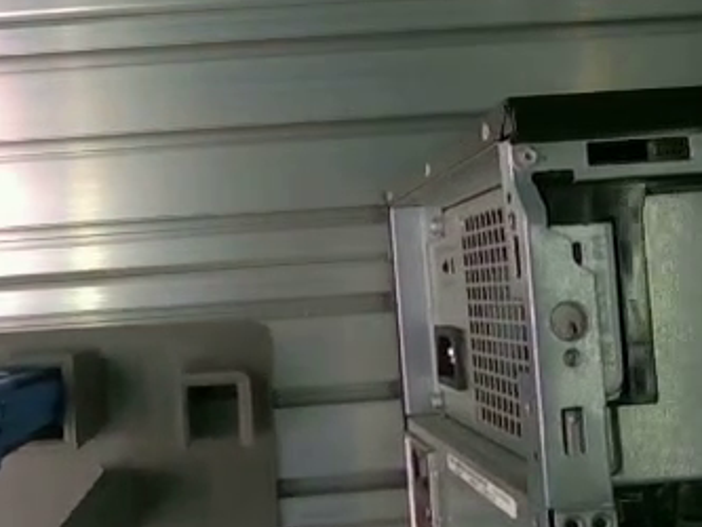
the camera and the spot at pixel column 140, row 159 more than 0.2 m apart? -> yes
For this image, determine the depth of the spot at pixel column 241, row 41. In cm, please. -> Depth: 37.2 cm.
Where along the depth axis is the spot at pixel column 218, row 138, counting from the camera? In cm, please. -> 36.9 cm, roughly.
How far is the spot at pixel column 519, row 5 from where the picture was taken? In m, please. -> Depth: 0.390 m.
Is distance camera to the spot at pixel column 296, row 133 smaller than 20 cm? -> no
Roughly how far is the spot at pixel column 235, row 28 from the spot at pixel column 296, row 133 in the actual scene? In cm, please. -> That's roughly 5.5 cm.
